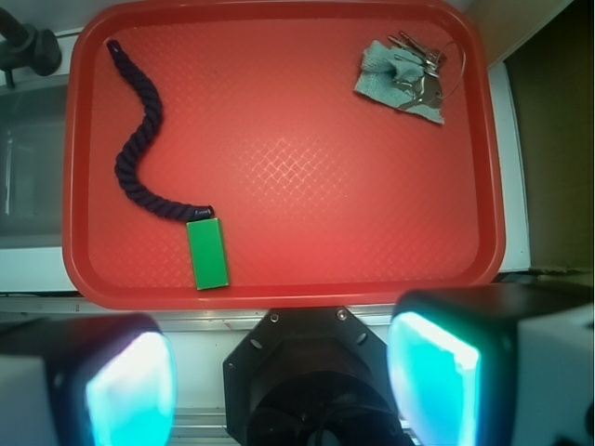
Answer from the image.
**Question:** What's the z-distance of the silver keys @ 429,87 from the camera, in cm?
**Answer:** Around 28.9 centimetres

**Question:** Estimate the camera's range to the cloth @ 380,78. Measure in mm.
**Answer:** Around 285 millimetres

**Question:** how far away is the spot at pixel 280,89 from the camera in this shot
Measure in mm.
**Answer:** Around 300 millimetres

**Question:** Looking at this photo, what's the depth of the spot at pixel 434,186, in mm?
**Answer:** Around 294 millimetres

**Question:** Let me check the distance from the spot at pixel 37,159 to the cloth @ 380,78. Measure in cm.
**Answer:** Around 36.2 centimetres

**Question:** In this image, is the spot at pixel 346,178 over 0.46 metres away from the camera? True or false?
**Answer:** False

